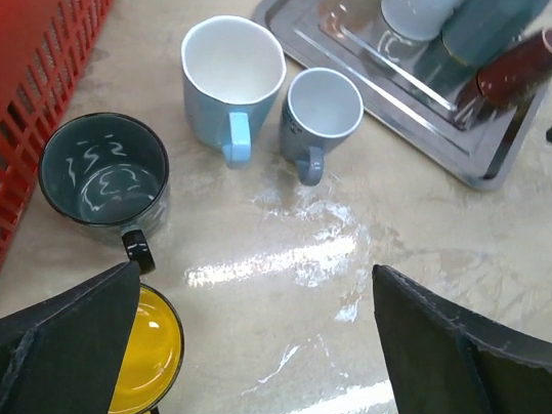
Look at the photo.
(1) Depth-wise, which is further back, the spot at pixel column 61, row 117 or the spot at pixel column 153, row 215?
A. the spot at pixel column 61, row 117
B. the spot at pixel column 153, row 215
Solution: A.
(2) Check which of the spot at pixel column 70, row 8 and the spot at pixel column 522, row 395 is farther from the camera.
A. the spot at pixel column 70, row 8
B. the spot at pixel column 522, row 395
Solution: A.
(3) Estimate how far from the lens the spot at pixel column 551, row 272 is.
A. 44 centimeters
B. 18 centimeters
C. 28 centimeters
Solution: A.
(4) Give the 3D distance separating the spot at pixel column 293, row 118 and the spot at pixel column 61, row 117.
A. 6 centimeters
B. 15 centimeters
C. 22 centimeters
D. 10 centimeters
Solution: C.
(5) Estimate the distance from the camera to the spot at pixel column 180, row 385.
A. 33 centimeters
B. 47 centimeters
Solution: A.
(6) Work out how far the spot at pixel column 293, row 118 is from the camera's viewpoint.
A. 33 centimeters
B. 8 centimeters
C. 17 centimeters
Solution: A.
